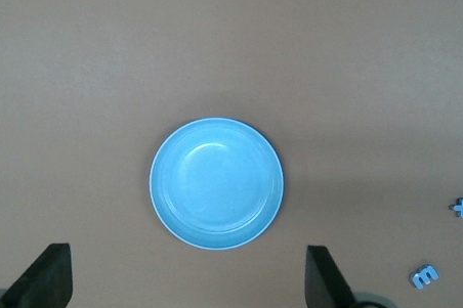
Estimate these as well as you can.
Measured against the claw, the blue plate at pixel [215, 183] lies right.
In the gripper's forward direction, the gap from the tips to the blue plate measures 44.2cm.
